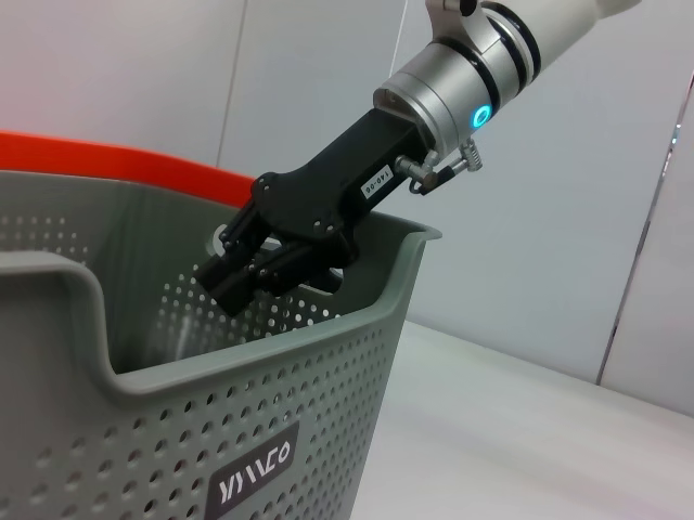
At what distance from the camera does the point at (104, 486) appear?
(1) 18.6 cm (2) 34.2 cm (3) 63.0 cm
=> (1) 18.6 cm
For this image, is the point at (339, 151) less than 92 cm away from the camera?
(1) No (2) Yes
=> (2) Yes
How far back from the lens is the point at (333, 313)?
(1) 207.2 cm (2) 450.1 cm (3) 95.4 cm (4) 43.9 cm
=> (4) 43.9 cm
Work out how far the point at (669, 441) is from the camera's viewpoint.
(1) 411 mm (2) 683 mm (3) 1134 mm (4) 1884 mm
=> (2) 683 mm
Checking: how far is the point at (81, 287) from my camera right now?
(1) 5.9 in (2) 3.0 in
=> (1) 5.9 in
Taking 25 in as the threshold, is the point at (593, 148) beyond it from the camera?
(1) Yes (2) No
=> (1) Yes
